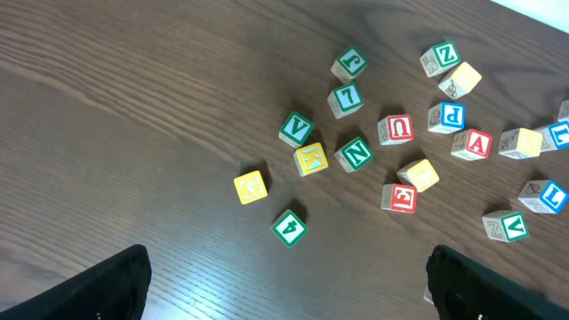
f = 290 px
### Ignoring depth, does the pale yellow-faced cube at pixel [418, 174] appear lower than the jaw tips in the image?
no

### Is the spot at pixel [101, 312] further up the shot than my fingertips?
no

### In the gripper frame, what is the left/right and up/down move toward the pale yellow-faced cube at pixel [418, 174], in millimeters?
right by 153 and down by 90

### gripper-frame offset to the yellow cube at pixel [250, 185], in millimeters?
left by 40, down by 93 and forward by 203

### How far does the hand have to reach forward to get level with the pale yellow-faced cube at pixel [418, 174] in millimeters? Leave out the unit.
223

